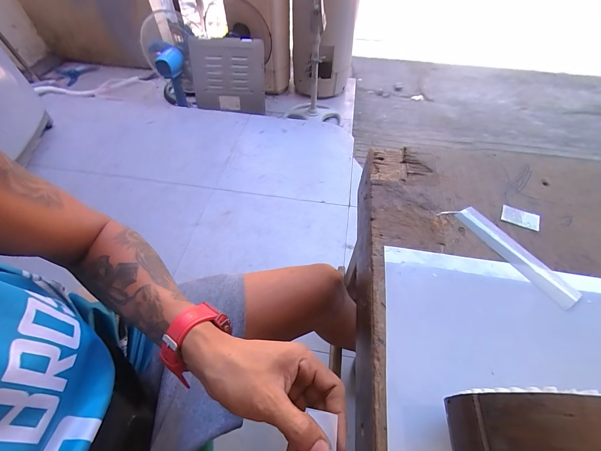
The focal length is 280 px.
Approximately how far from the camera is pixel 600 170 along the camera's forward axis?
40.0cm

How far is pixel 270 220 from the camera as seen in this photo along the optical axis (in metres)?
1.174

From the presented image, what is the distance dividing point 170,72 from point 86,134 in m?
0.645

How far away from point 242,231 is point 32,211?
0.870 metres

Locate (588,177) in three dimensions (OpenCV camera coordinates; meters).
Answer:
(0.406, -0.068, 0.393)

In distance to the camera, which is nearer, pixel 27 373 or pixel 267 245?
pixel 27 373

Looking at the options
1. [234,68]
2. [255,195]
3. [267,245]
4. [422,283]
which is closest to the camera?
[422,283]

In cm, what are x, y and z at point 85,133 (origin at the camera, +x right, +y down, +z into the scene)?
(-130.4, -55.9, 169.1)

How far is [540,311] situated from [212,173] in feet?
4.371

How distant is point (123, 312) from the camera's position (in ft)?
0.979

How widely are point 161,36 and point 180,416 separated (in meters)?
2.631

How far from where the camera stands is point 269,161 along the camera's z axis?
1.423 m

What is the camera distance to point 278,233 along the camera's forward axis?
1.134 m

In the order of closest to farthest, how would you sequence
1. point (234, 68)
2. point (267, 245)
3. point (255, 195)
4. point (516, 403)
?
point (516, 403), point (267, 245), point (255, 195), point (234, 68)

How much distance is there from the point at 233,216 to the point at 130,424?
2.977 ft

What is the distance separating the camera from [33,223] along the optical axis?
0.818ft

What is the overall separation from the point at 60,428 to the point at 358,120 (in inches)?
108.52

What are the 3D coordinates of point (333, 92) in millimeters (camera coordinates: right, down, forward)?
(253, -1033, 2173)

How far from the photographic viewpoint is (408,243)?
33.3 centimetres

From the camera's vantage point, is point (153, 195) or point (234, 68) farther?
point (234, 68)

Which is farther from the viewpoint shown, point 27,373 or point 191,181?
point 191,181

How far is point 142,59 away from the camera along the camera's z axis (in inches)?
89.57

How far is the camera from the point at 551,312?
0.286 m
